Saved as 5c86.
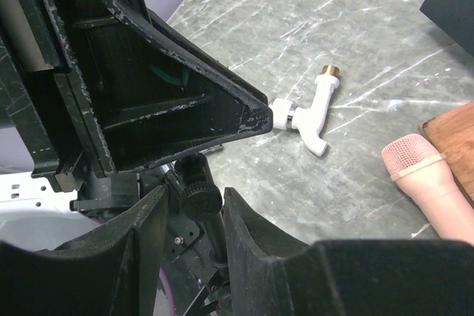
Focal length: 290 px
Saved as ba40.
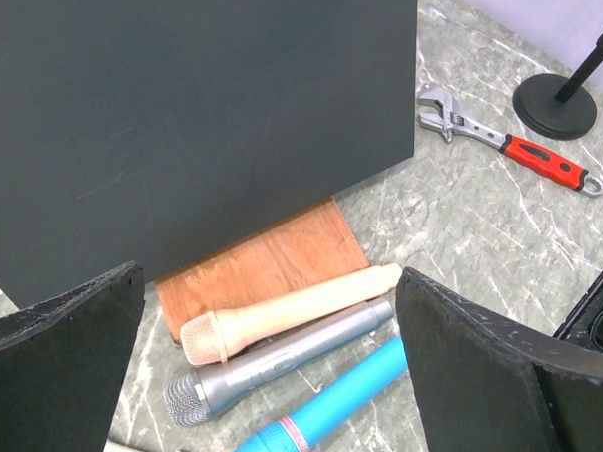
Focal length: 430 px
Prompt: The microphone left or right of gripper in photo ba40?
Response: left

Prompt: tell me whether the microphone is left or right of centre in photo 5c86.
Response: right

